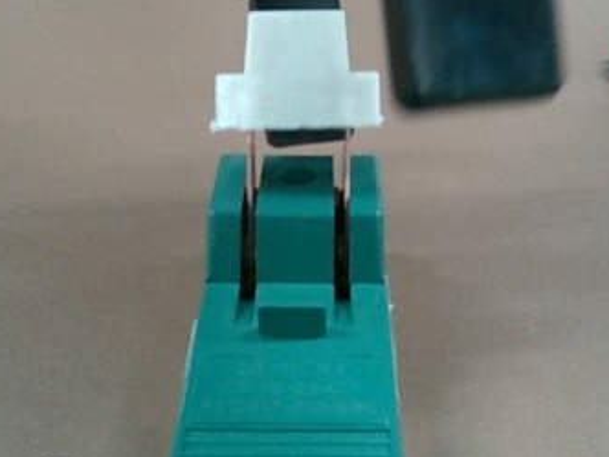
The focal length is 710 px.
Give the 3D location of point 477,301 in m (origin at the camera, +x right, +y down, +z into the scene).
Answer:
(0.051, 0.022, 0.208)

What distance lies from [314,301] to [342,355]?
13 millimetres

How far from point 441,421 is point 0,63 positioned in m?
0.287

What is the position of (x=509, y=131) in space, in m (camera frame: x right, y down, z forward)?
(0.085, -0.040, 0.292)

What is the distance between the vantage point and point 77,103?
31.8 cm

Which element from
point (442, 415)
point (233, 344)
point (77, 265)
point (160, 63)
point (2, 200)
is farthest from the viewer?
point (160, 63)

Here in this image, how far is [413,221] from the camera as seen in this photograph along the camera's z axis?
9.53 inches

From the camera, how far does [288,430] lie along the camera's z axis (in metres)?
0.136

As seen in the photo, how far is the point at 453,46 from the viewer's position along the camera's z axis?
0.368 ft

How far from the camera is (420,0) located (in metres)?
0.111

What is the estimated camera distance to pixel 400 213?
9.66 inches

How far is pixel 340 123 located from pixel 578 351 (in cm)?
9.3

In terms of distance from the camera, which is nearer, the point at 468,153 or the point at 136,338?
the point at 136,338

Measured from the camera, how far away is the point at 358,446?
132 millimetres

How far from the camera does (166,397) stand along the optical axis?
182 mm

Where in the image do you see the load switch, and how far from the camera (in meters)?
(288, 415), 0.138 meters

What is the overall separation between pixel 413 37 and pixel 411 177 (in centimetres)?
15.5

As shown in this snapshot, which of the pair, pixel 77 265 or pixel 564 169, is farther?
pixel 564 169
